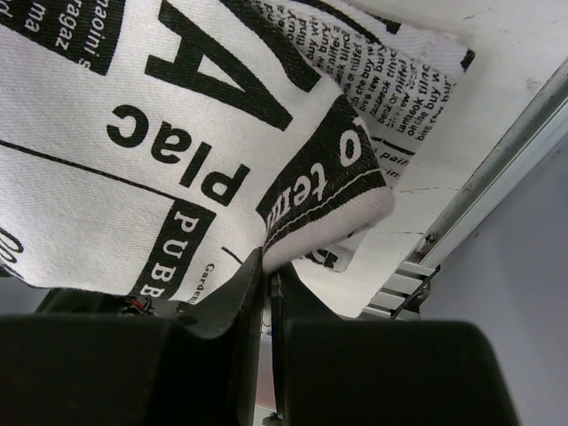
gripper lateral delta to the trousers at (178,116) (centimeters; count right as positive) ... -3.1
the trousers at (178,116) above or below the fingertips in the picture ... above
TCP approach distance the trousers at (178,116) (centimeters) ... 2.3
